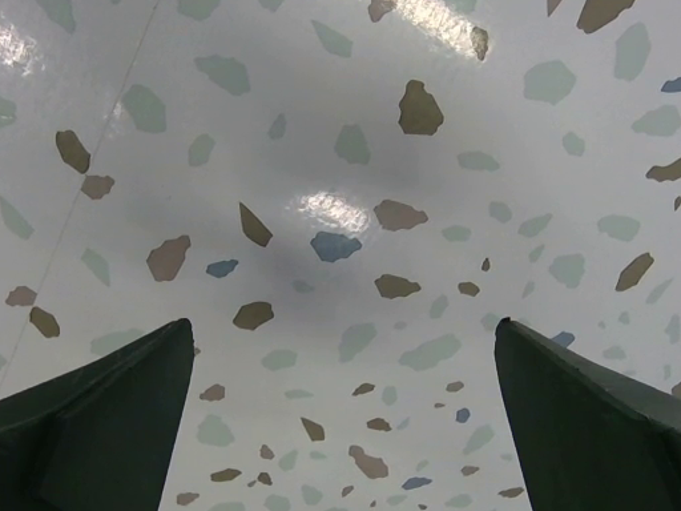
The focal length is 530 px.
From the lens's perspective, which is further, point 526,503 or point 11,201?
point 526,503

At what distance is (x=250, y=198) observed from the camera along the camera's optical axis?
0.594 feet

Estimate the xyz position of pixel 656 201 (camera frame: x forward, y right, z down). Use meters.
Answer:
(0.212, 0.130, -0.022)

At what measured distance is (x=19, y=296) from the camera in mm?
183

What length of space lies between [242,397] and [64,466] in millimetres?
143

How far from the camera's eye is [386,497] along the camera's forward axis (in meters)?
0.272

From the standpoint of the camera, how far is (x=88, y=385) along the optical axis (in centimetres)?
9.4

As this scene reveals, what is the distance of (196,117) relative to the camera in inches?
6.50

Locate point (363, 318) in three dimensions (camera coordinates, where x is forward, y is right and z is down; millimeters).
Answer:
(214, 10, 26)

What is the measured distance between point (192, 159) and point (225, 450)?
0.136 m

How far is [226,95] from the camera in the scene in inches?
6.45

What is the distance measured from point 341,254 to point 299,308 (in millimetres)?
28

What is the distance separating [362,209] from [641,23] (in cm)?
11.4

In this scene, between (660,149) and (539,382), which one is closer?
(539,382)

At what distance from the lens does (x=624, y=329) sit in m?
0.244

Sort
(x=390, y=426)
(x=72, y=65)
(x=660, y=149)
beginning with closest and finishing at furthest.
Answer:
(x=72, y=65)
(x=660, y=149)
(x=390, y=426)

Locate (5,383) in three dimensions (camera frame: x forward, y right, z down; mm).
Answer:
(198, -128, 49)

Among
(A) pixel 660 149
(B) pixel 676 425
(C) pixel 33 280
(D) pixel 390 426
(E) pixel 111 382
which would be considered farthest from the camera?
(D) pixel 390 426

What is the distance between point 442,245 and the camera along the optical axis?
0.204 metres

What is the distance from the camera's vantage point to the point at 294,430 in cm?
23.7

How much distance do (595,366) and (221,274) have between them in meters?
0.131

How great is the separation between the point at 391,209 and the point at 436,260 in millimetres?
30

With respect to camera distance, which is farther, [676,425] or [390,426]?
[390,426]
